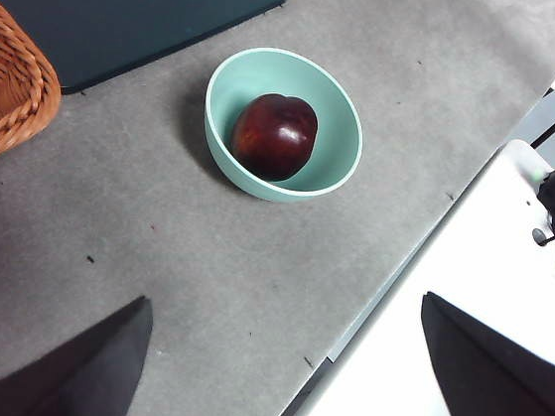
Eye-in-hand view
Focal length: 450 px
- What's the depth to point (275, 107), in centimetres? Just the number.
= 31.6
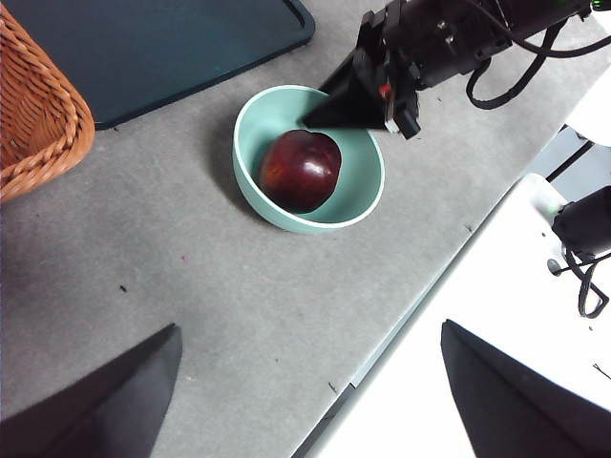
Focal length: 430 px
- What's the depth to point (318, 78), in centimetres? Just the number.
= 43.4
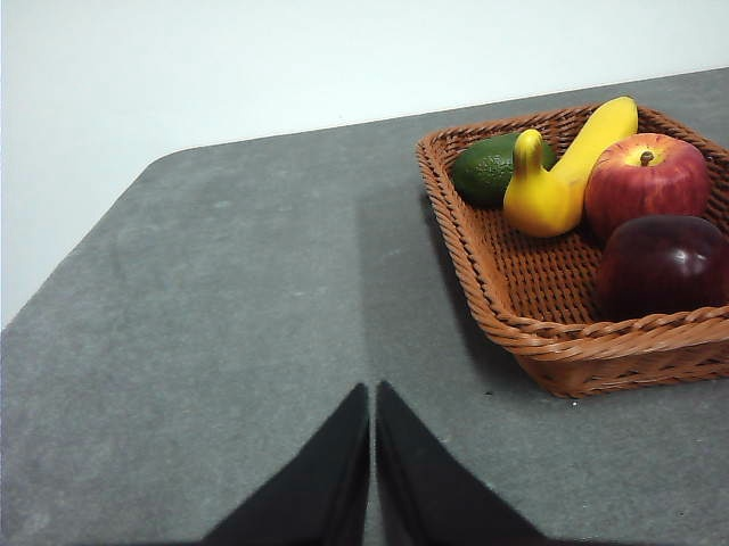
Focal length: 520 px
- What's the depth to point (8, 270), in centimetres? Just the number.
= 78.2
